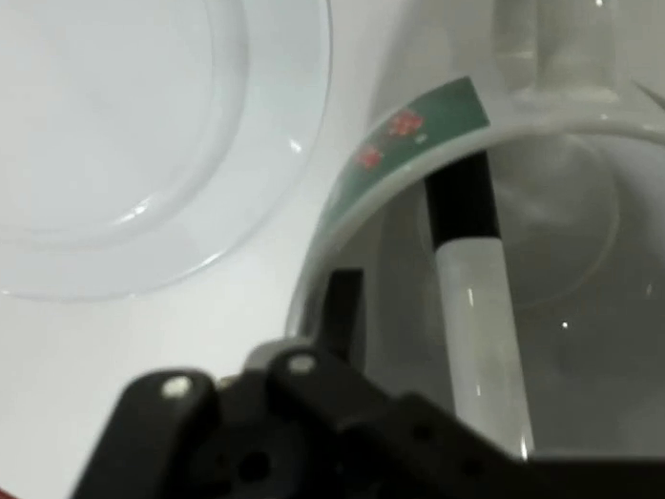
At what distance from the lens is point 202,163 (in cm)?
22.9

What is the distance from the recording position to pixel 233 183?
23.2 cm

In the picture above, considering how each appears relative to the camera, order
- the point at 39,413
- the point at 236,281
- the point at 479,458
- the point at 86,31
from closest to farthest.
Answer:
the point at 479,458 → the point at 86,31 → the point at 236,281 → the point at 39,413

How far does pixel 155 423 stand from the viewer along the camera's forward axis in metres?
0.104

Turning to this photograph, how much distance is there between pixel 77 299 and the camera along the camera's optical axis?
25.9 cm

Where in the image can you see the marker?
(478, 311)

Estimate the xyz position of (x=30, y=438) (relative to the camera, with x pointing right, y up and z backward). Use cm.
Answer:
(-11.8, -7.4, -29.7)

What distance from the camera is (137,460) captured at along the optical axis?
0.319ft

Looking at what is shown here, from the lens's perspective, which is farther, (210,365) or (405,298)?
(210,365)

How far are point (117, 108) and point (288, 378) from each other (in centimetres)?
14.0

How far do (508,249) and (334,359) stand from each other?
12.5 cm

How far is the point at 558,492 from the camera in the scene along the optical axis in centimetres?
7.7

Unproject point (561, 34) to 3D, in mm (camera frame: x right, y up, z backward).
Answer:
(44, 41, -129)

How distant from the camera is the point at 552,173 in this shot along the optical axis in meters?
0.216

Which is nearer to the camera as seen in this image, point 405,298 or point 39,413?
point 405,298

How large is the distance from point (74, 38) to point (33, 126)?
3.3cm

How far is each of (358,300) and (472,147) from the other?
39 millimetres

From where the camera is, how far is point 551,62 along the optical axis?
5.13 inches
